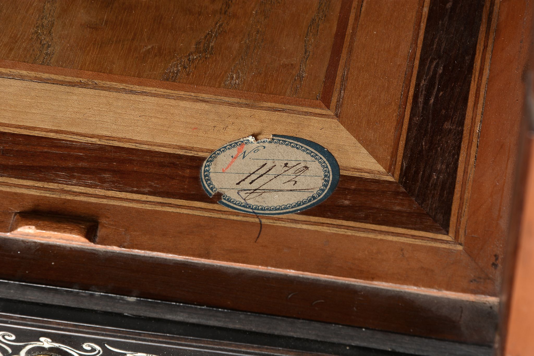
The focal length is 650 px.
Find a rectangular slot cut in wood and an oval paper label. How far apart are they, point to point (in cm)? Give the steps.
Rectangular slot cut in wood: at (53, 228), depth: about 17.6 cm
Oval paper label: at (270, 174), depth: about 18.7 cm
Gap in the image plane: about 6.1 cm
Depth gap = 18.7 - 17.6 = 1.1 cm
Distance = sqrt(gap in the image plane^2 + depth gap^2) = sqrt(6.1^2 + 1.1^2) = 6.2 cm
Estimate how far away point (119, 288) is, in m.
0.174
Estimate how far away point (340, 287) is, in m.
0.175
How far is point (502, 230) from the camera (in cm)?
17.5
